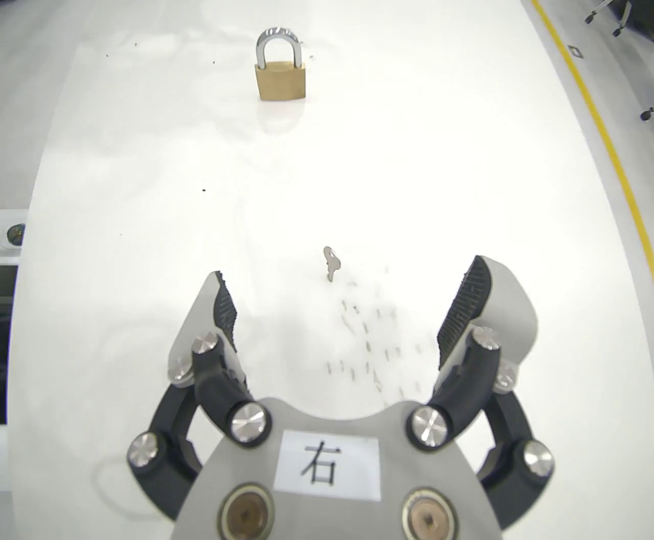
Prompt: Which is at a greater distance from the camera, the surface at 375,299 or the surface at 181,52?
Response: The surface at 181,52.

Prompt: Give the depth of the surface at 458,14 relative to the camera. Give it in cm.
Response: Approximately 31.8cm.

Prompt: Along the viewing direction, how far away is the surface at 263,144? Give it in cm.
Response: Approximately 22.6cm.

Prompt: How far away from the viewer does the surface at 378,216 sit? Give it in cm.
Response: Approximately 22.0cm.

